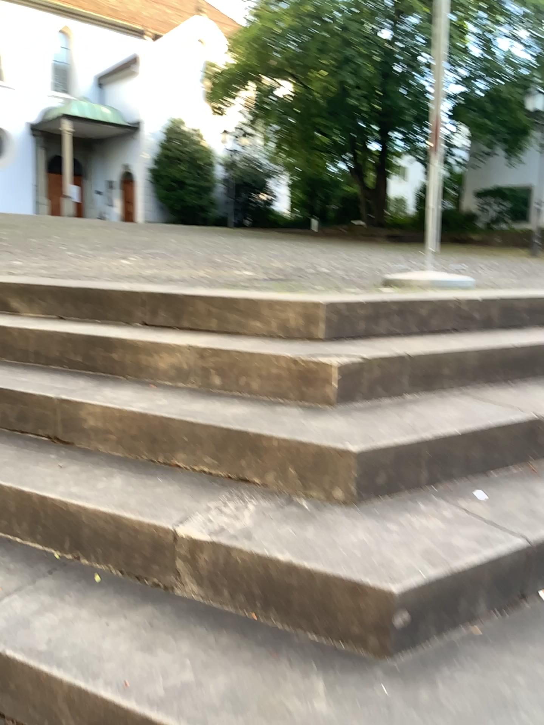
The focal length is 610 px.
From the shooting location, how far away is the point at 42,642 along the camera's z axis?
117cm

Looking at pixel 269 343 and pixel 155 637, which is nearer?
pixel 155 637

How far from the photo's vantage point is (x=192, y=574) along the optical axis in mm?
1368

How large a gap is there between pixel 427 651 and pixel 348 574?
201mm

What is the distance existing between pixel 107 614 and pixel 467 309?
201 cm

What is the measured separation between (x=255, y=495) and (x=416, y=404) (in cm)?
59

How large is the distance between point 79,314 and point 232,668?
179cm

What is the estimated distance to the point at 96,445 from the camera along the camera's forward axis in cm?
184

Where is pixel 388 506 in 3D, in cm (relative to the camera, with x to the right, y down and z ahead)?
(27, 36, 142)

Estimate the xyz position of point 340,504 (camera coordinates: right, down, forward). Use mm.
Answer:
(172, 371, 1507)

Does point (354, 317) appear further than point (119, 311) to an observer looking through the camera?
No

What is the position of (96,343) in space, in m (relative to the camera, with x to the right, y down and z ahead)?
(-0.66, -0.04, 2.30)

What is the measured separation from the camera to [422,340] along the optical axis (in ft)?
7.70

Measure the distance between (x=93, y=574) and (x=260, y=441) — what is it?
52 cm

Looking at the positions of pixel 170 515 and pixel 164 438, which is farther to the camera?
pixel 164 438

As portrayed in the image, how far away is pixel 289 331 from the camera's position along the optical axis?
2271 millimetres

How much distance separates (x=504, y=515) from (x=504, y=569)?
242 mm

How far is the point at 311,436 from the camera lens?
1600mm

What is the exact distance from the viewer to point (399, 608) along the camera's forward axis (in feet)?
3.78

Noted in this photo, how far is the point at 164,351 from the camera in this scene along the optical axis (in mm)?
2170

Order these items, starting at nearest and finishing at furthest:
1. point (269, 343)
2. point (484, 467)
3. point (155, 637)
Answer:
point (155, 637) < point (484, 467) < point (269, 343)

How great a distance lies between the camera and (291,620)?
1.23 metres

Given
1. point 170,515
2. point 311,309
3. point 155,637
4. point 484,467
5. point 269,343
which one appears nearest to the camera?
point 155,637
